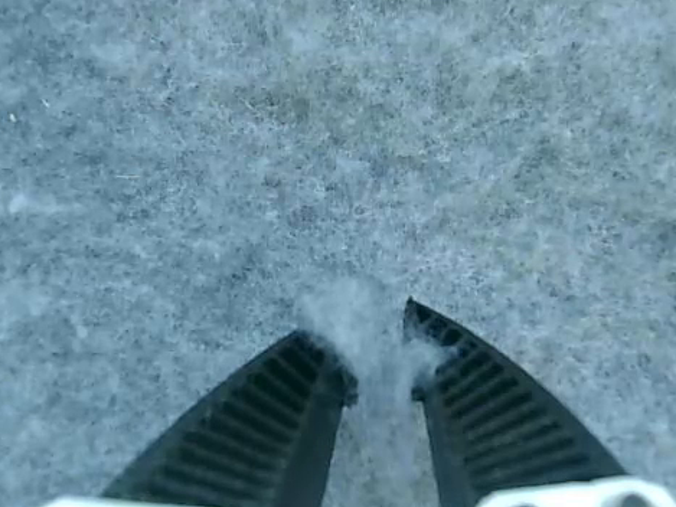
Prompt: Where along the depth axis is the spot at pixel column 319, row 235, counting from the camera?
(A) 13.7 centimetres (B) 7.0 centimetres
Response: A

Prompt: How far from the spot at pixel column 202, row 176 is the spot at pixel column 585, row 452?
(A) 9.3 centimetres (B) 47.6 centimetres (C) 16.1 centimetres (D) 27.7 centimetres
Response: A

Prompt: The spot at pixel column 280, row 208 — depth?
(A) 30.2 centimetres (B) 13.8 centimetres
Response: B

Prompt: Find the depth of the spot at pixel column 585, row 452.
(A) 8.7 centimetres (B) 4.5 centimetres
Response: A

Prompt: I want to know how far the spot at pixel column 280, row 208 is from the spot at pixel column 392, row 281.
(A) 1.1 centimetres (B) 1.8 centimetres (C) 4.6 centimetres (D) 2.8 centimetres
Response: D

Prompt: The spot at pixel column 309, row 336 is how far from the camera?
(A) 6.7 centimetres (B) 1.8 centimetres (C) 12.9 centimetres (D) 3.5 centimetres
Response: C

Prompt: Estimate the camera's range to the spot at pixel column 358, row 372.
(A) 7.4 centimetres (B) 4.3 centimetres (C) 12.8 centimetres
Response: C

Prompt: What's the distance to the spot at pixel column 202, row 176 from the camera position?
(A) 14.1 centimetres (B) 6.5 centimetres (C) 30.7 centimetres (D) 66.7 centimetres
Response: A

